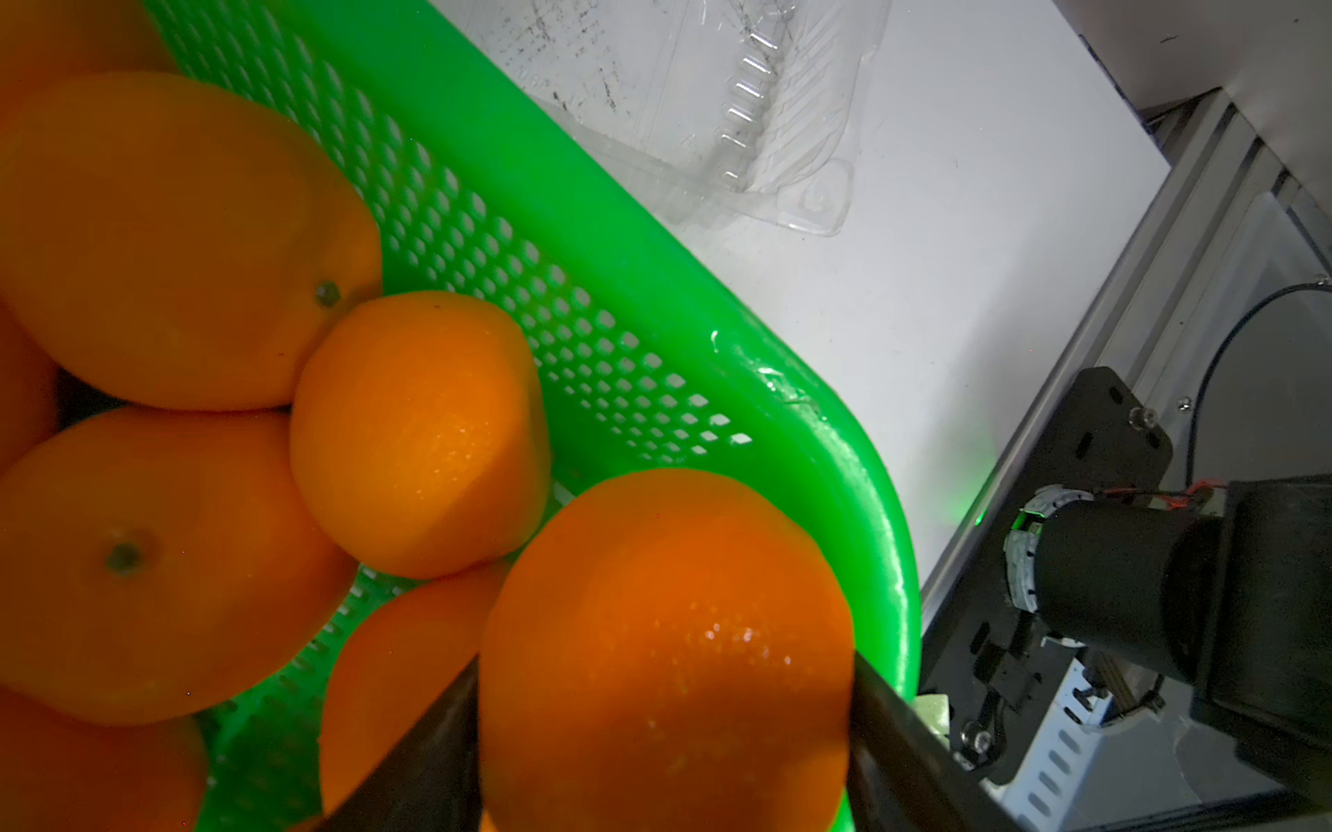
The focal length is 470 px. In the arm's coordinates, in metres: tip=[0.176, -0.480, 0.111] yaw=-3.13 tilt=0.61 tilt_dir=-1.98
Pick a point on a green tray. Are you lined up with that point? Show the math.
Green tray: pixel (673, 383)
Going straight down, the gripper lands at: (663, 671)
Offset right in the image ≈ 0.007 m
Offset up in the image ≈ 0.057 m
Image right, in the arm's axes = (cos(yaw), sin(yaw)) = (cos(-3.13), sin(-3.13)) = (-1.000, -0.012)
Image up, in the arm's axes = (-sin(yaw), cos(yaw)) = (0.012, -1.000)
Move = offset right × image right + offset up × image up = 0.007 × (-1.000, -0.012) + 0.057 × (0.012, -1.000) = (-0.006, -0.057) m
New position = tip + move = (0.176, -0.480) + (-0.006, -0.057) = (0.170, -0.537) m
Length of the move = √((-0.006)² + (-0.057)²) = 0.057 m
Lined up (within 0.02 m)? 0.057 ≥ 0.02, so no
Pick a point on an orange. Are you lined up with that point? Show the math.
Orange: pixel (168, 556)
Going straight down, the gripper lands at: (663, 671)
Offset right in the image ≈ -0.104 m
Offset up in the image ≈ 0.020 m
Image right, in the arm's axes = (cos(yaw), sin(yaw)) = (cos(-3.13), sin(-3.13)) = (-1.000, -0.012)
Image up, in the arm's axes = (-sin(yaw), cos(yaw)) = (0.012, -1.000)
Move = offset right × image right + offset up × image up = -0.104 × (-1.000, -0.012) + 0.020 × (0.012, -1.000) = (0.104, -0.019) m
New position = tip + move = (0.176, -0.480) + (0.104, -0.019) = (0.280, -0.499) m
Length of the move = √(0.104² + (-0.019)²) = 0.106 m
Lined up (within 0.02 m)? 0.106 ≥ 0.02, so no
